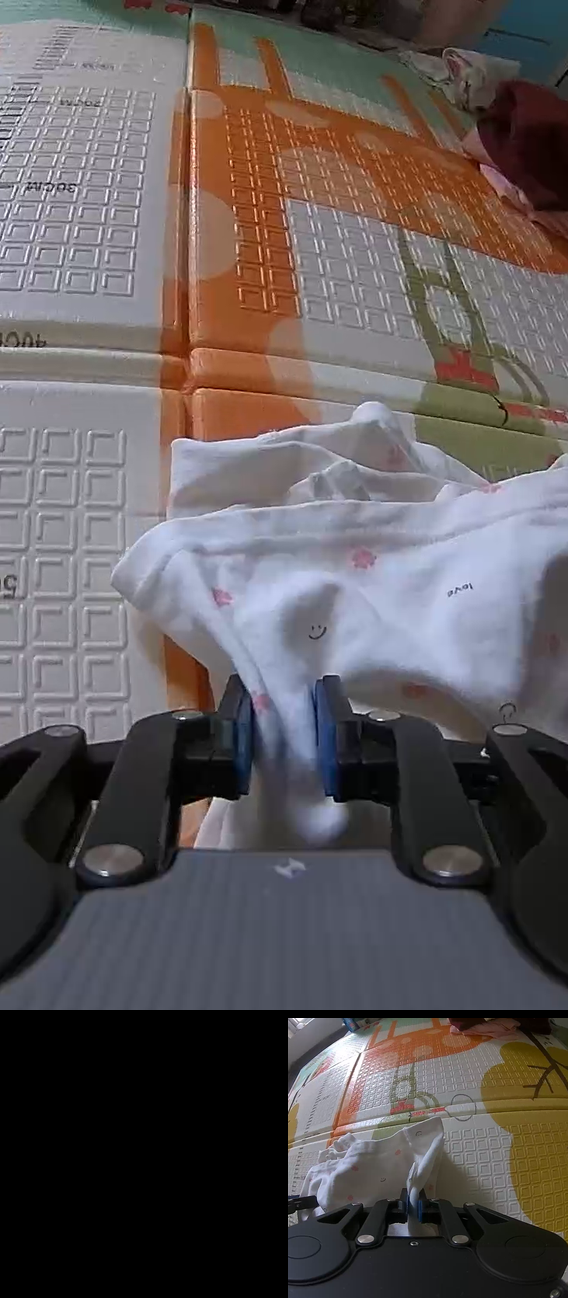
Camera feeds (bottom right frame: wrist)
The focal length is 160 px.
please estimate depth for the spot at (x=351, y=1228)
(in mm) 65 mm
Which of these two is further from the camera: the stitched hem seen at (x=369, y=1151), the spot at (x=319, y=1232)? the stitched hem seen at (x=369, y=1151)
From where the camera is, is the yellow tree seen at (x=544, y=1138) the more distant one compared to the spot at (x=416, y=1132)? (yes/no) yes
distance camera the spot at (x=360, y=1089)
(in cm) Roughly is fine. 31 cm
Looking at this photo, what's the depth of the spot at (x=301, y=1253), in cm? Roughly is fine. 4 cm
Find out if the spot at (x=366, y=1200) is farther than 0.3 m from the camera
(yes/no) no
